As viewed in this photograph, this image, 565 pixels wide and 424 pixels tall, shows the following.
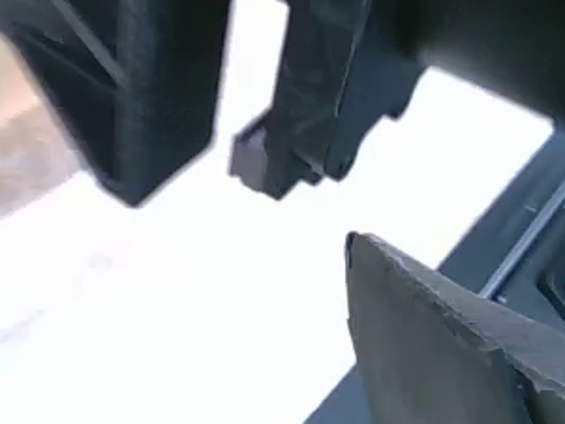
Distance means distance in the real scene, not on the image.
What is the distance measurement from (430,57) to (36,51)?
7.6 centimetres

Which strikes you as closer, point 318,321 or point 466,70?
point 466,70

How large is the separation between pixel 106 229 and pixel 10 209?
4.8 cm

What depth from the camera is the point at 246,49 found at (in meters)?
0.426

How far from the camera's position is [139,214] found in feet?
1.203

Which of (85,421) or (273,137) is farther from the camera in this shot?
(85,421)

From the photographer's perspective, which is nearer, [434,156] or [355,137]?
[355,137]

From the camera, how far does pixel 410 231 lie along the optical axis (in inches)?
17.97

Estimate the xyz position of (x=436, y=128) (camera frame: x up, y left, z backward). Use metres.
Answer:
(0.055, -0.099, -0.492)

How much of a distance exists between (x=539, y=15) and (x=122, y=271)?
29.1cm

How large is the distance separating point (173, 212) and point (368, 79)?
28.0cm

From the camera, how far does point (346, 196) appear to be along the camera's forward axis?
438 millimetres

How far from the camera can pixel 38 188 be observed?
34.2 cm

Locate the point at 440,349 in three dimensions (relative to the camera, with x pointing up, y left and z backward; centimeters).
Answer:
(-1.8, -2.0, -10.4)

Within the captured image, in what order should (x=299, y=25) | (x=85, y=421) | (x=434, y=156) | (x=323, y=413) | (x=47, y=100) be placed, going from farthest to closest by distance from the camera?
(x=434, y=156)
(x=323, y=413)
(x=85, y=421)
(x=47, y=100)
(x=299, y=25)

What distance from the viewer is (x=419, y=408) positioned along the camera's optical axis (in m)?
0.113

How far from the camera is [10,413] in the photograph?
31.2 centimetres

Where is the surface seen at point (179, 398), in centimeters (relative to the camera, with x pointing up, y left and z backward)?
(-8.8, 5.0, -35.4)

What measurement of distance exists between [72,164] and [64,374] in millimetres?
100

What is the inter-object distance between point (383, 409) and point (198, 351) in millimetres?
246

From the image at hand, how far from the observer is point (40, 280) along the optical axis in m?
0.332

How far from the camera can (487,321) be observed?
0.103 meters

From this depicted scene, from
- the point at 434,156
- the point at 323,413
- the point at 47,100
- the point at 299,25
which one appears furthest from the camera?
the point at 434,156
